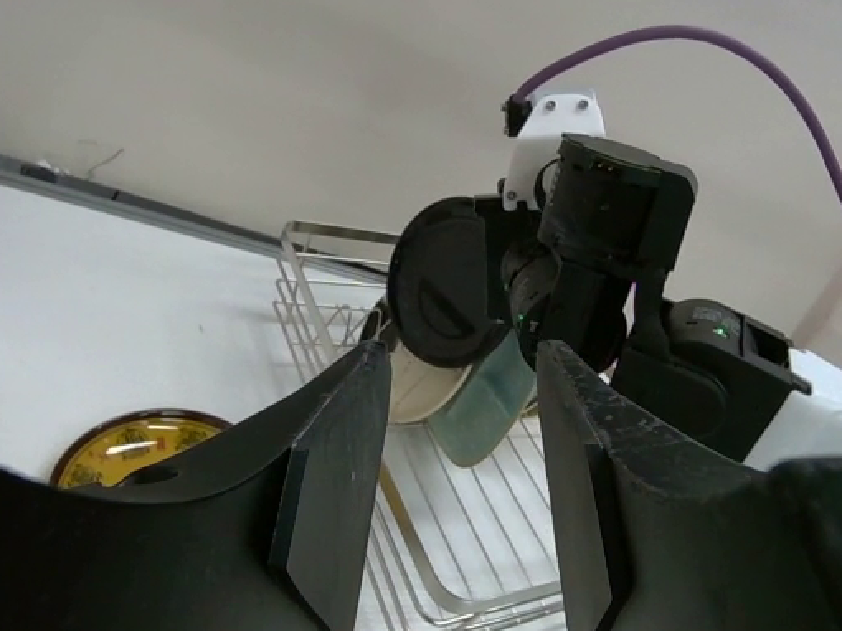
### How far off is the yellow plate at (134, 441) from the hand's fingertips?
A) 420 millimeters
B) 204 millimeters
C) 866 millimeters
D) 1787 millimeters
A

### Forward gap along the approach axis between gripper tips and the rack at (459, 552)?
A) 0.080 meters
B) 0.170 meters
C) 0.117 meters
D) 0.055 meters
A

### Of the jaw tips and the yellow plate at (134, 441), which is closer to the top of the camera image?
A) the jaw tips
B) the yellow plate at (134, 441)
A

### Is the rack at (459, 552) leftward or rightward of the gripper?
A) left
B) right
A

